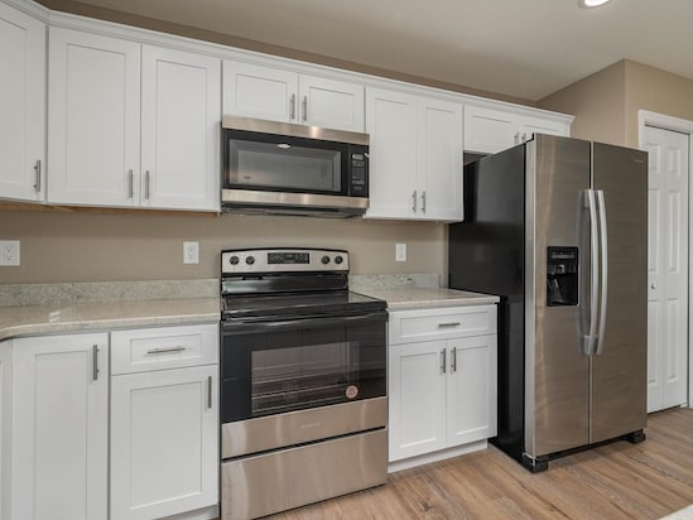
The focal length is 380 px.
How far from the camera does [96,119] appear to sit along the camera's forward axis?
1.81 meters

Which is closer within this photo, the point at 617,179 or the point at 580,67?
the point at 617,179

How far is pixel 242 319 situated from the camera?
169cm

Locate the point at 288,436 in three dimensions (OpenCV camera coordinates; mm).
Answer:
(-261, 802, 1755)

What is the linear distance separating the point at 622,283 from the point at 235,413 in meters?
2.24

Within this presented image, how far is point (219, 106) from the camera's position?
1.99 meters

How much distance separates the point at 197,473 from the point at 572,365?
1973 mm

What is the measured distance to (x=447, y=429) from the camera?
2138 mm

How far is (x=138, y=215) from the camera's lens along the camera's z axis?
2147 millimetres

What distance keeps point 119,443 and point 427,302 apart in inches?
59.9

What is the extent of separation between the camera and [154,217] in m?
2.19

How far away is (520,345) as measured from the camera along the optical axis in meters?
2.09

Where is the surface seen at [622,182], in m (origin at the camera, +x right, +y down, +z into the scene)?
(1.64, -0.46, 2.18)

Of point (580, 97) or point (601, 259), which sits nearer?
point (601, 259)

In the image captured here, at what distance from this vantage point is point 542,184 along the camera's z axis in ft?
6.54

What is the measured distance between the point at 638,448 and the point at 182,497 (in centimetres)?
255

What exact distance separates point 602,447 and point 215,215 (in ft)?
8.91

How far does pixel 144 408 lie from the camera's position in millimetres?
1597

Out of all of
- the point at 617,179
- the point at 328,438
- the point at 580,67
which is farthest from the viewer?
the point at 580,67

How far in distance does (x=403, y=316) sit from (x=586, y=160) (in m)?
1.35

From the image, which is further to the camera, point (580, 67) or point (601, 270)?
point (580, 67)

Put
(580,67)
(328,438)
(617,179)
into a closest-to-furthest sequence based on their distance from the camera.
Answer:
(328,438)
(617,179)
(580,67)

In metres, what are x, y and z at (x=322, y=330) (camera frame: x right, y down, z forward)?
(-0.11, 0.33, 1.82)
